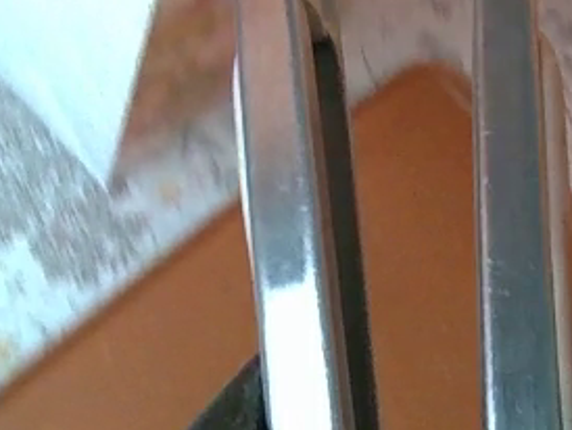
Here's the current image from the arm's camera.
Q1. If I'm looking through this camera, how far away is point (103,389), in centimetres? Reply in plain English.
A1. Seen from the camera, point (103,389) lies at a depth of 44.1cm.

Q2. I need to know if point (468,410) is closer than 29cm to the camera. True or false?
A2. false

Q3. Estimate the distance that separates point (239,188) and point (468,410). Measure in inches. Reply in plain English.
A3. From point (239,188) to point (468,410) it is 7.4in.

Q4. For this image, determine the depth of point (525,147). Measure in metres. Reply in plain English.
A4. The range from the camera to point (525,147) is 0.076m.

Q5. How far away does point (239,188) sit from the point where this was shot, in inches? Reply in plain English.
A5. Along the camera's viewing axis, point (239,188) is 19.4in out.

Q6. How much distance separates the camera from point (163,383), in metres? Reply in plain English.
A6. From the lens, point (163,383) is about 0.447m away.

